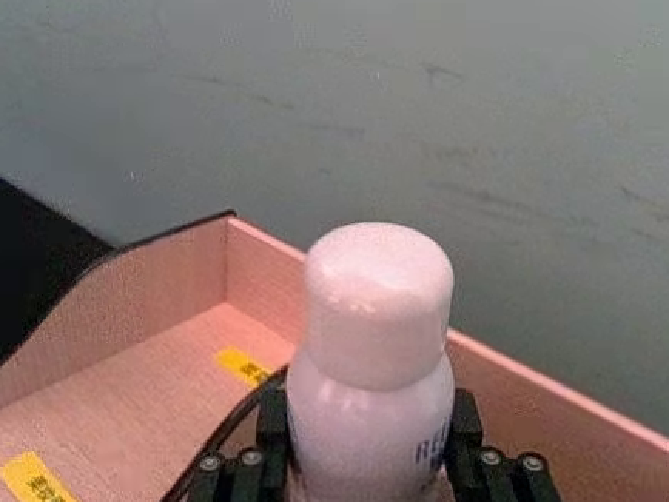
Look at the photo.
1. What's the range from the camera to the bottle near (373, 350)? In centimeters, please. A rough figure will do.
12 centimeters
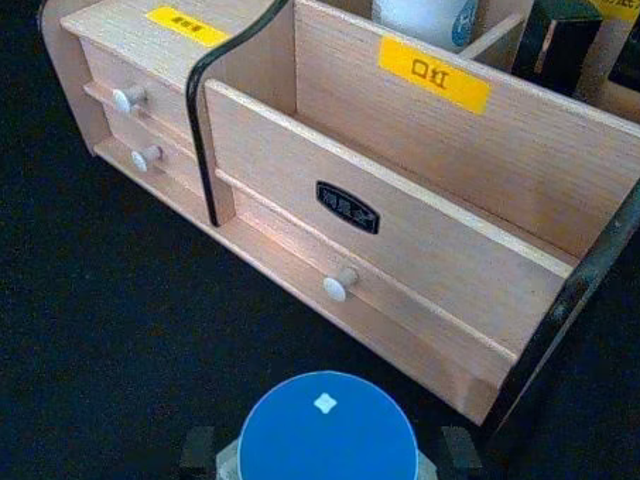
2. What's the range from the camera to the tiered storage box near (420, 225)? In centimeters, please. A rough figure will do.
19 centimeters
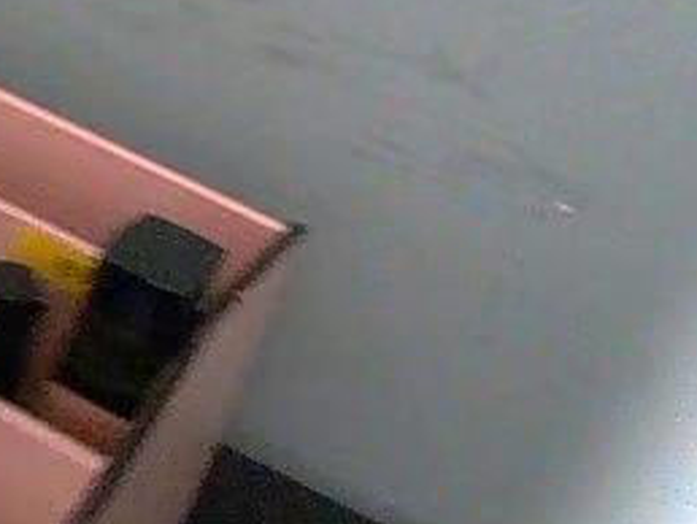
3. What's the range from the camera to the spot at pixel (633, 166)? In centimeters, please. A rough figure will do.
41 centimeters
